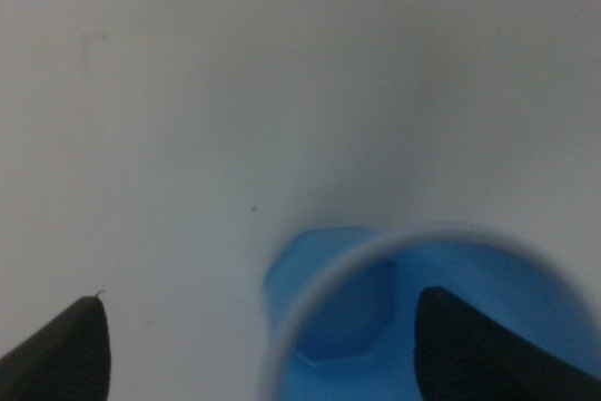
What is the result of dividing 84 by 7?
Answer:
Dividing 84 by 7 gives 12.
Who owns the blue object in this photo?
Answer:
The photo does not show who owns it, so I cannot tell.
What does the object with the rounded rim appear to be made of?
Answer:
Possibly plastic
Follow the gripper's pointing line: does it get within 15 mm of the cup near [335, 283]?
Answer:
nope
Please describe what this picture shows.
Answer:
A blurry close-up shows a blue, cup-like object with a pale rounded rim on a plain greyish surface, with dark gripper fingers at the lower edge.
